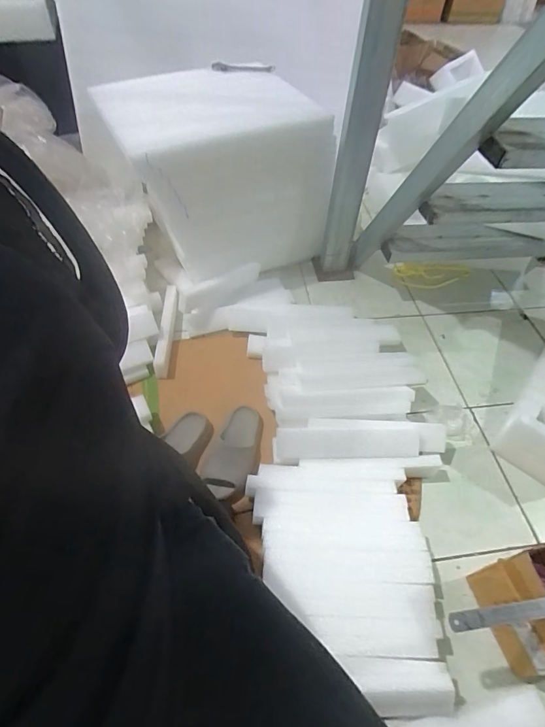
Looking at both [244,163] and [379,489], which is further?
[244,163]

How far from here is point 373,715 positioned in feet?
1.284

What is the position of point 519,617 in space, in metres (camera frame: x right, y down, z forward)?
(0.416, 0.428, 0.676)

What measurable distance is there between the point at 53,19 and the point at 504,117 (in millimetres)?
1415

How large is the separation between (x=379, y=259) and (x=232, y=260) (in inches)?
25.72

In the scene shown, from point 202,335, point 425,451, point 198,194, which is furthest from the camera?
point 202,335

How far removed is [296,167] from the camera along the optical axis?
1303mm

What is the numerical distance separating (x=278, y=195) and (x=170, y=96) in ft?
1.386

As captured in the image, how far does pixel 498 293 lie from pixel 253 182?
1.079 meters

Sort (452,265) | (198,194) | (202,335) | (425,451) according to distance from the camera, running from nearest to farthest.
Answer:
(425,451) → (198,194) → (202,335) → (452,265)

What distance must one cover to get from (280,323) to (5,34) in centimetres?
121.4

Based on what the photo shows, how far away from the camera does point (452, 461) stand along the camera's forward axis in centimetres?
114.4

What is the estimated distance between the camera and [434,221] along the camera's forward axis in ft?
3.593

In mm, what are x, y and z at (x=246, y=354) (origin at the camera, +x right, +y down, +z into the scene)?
(-87, -29, 1318)

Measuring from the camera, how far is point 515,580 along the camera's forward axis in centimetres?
76.2

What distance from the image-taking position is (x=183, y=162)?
1098 millimetres

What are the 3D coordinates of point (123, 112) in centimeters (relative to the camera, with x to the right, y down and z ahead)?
(-40.9, -68.7, 109.8)

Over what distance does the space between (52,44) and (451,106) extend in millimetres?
1315

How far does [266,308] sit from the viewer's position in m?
1.373

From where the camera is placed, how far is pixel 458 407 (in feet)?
4.101

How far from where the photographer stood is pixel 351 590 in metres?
0.860

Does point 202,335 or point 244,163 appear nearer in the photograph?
point 244,163

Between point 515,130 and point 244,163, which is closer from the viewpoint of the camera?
point 515,130
